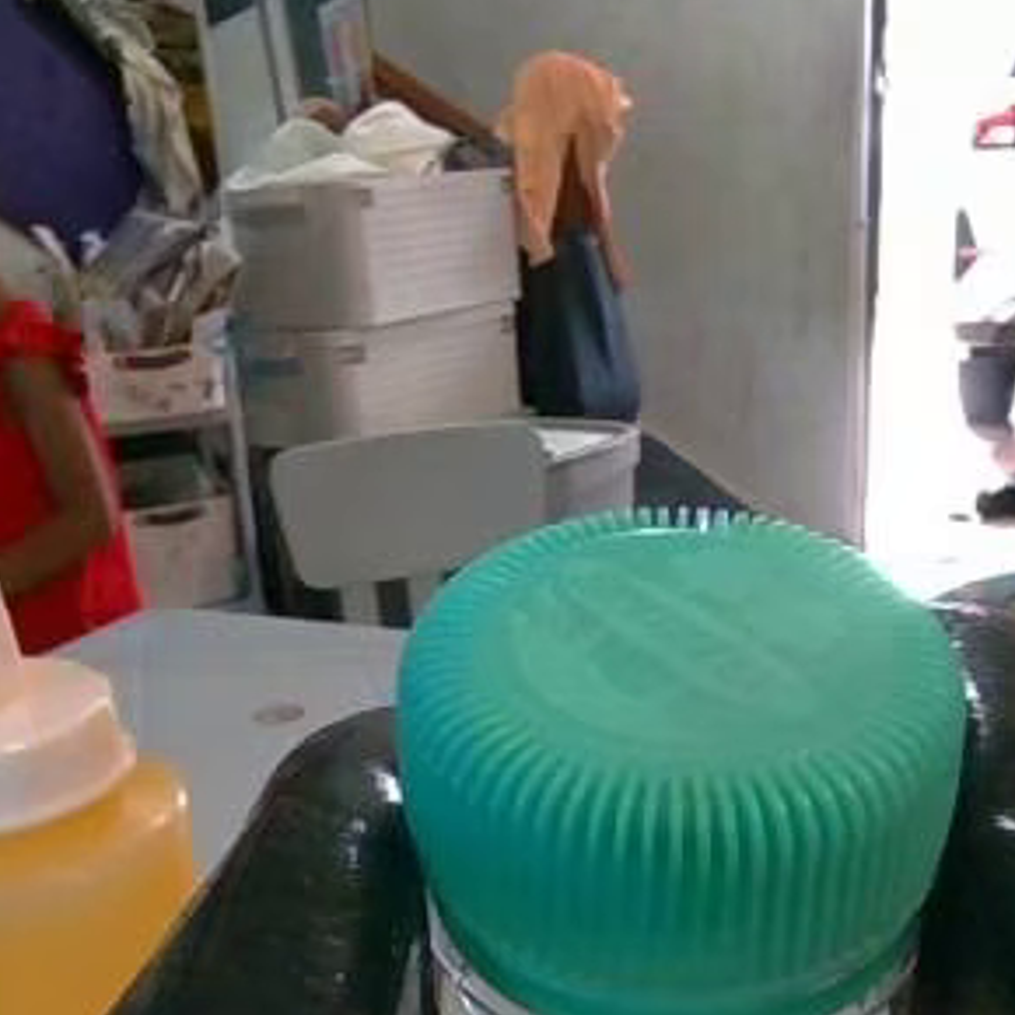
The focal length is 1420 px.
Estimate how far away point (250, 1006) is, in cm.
6.2
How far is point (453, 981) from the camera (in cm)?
7.4
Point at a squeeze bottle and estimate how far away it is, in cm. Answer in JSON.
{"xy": [5, 852], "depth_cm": 18.4}
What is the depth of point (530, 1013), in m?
0.071
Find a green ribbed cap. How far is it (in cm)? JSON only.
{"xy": [680, 729], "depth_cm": 6.7}
